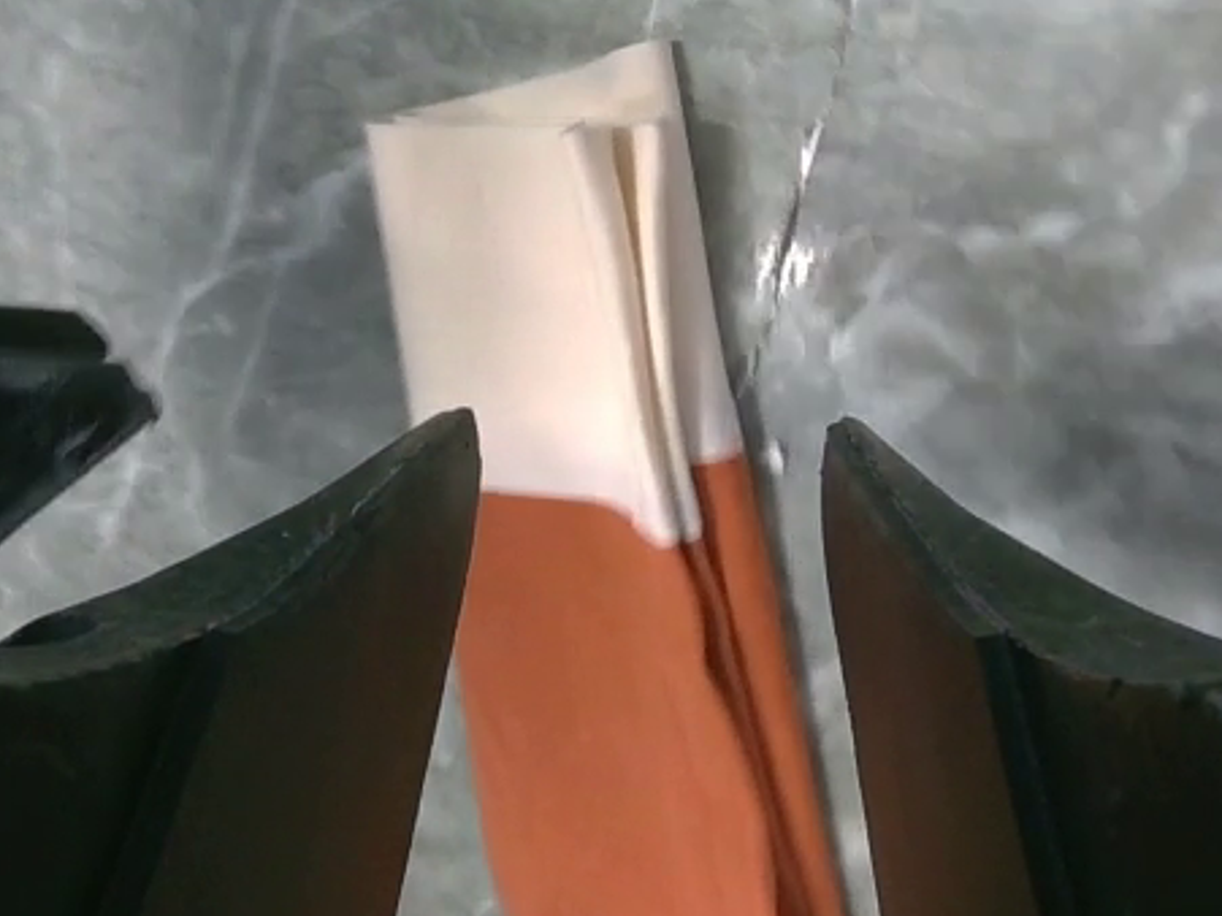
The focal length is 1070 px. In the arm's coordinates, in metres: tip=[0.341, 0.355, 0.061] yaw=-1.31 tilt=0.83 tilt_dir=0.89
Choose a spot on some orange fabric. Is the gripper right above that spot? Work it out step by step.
Orange fabric: at (651, 819)
Where the gripper would land: (800, 357)
Offset right in the image ≈ -0.024 m
Offset up in the image ≈ -0.099 m
Image right, in the arm's axes = (cos(yaw), sin(yaw)) = (cos(-1.31), sin(-1.31)) = (0.258, -0.966)
Image up, in the arm's axes = (-sin(yaw), cos(yaw)) = (0.966, 0.258)
Move = offset right × image right + offset up × image up = -0.024 × (0.258, -0.966) + (-0.099) × (0.966, 0.258) = (-0.102, -0.002) m
Goal = tip + move = (0.341, 0.355) + (-0.102, -0.002) = (0.239, 0.353) m
Length of the move = √((-0.102)² + (-0.002)²) = 0.102 m
Lined up (within 0.02 m)? 0.102 ≥ 0.02, so no
